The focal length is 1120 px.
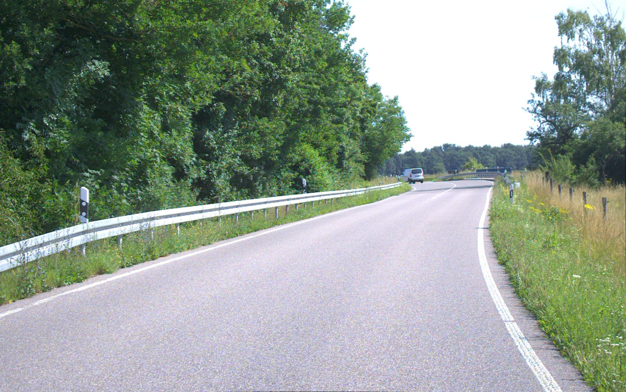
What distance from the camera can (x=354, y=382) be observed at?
26.7 feet

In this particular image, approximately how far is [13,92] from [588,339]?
1385cm

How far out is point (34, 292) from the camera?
13444mm

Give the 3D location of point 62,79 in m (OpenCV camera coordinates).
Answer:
(-4.71, -2.12, 21.12)

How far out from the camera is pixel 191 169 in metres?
34.4

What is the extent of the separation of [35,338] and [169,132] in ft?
61.5

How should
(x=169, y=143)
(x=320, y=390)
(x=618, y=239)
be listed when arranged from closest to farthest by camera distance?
1. (x=320, y=390)
2. (x=618, y=239)
3. (x=169, y=143)

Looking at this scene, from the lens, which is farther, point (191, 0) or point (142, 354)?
point (191, 0)

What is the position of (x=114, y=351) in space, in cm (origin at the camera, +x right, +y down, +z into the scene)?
(-165, 133, 938)

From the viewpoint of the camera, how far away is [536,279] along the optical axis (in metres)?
13.9

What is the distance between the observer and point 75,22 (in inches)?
829

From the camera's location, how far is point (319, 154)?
5687cm

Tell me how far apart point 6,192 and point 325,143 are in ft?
145

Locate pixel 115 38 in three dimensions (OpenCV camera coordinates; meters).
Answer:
(-4.48, -3.49, 25.62)

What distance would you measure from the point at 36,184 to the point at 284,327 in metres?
10.9

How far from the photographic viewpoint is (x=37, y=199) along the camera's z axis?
21035 mm

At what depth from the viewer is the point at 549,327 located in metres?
11.0

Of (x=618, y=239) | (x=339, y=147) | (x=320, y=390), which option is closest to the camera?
(x=320, y=390)

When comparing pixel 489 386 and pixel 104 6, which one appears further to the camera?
pixel 104 6

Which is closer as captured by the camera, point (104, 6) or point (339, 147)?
point (104, 6)

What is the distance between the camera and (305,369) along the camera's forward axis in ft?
28.2

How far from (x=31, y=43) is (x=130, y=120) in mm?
5603

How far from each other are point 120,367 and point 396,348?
2454 millimetres
